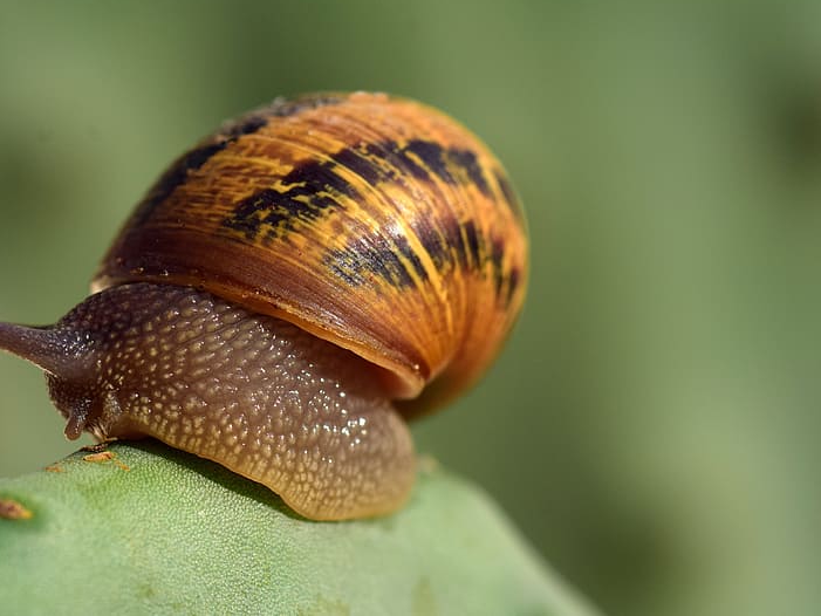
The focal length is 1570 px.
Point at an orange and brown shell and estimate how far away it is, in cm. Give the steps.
Position in the image: (346, 233)
Endpoints: (152, 187), (525, 279)
Span in the image = sqrt((525 - 152)^2 + (279 - 187)^2) = 384 px
Real span: about 2.7 cm
Depth = focal length * real span / span in the image = 1570 * 2.7 / 384 = 11.0 cm
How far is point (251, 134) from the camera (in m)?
0.111
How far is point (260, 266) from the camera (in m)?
0.106
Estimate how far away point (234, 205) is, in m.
0.107
